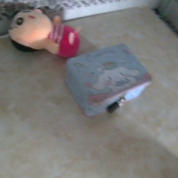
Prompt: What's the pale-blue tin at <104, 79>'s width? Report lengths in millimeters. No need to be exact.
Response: About 186 millimetres, judging by the image.

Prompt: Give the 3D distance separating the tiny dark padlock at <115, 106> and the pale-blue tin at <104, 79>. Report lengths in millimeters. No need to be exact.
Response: Straight line: 68 millimetres.

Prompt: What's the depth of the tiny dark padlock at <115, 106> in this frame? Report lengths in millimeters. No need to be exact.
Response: That's 473 millimetres.

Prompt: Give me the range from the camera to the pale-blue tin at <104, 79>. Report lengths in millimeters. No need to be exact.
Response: Close to 452 millimetres.

